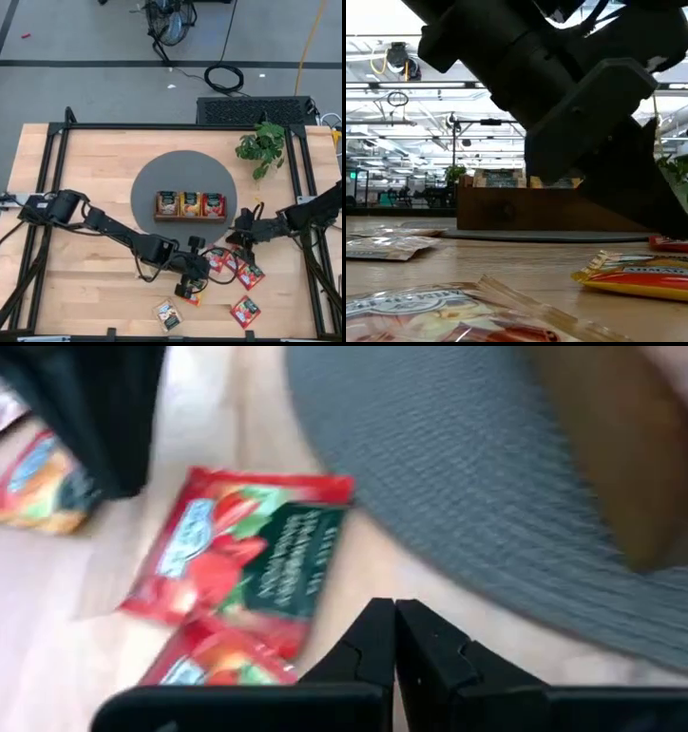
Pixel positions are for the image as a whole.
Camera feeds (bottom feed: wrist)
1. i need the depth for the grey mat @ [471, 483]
12.7 cm
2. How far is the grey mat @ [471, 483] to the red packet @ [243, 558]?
8.5 cm
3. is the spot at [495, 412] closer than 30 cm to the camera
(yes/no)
yes
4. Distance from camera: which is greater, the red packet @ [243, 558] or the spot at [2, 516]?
the spot at [2, 516]
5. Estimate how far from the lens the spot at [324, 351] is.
18.5 cm
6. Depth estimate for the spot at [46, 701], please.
13.9 cm
